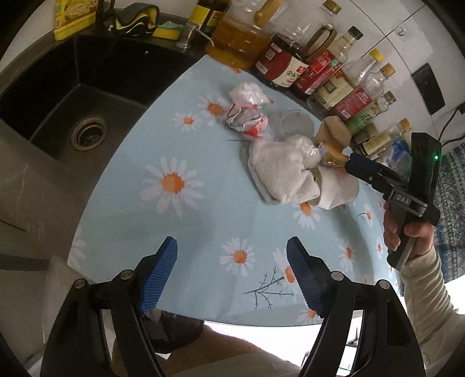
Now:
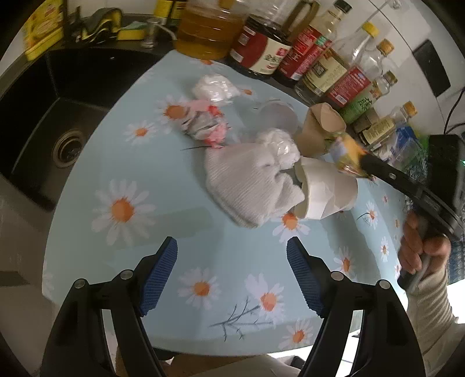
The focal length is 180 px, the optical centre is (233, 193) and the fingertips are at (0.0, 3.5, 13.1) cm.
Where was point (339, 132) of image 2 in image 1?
[346, 141]
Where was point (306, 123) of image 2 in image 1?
[320, 132]
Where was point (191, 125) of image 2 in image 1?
[236, 118]
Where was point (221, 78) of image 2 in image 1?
[255, 86]
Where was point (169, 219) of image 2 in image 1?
[215, 194]
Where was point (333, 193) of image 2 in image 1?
[339, 189]
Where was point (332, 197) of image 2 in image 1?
[339, 192]
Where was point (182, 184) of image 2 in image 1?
[226, 167]
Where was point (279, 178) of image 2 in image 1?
[304, 172]
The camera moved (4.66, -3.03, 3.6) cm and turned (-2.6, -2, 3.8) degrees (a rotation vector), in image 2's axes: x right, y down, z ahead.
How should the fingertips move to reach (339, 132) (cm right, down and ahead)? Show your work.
Match in image 1: (346, 141)
Lens distortion: too large to triangulate
Estimated depth ~ 19.6 cm
Right of the camera ~ 13.9 cm
Down from the camera ~ -8.0 cm
From the fingertips = (right, down, depth) - fingertips = (13.9, -8.0, 19.6) - (0.0, 3.5, 13.1) = (13.9, -11.5, 6.5) cm
Would the fingertips close on that exact spot? no
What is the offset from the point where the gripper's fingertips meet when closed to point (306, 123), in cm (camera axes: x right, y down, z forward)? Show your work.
Match in image 1: (320, 132)
Lens distortion: too large to triangulate
Estimated depth ~ 21.3 cm
Right of the camera ~ 9.8 cm
Down from the camera ~ -9.4 cm
From the fingertips = (right, down, depth) - fingertips = (9.8, -9.4, 21.3) - (0.0, 3.5, 13.1) = (9.8, -12.9, 8.2) cm
Would the fingertips close on that exact spot? no
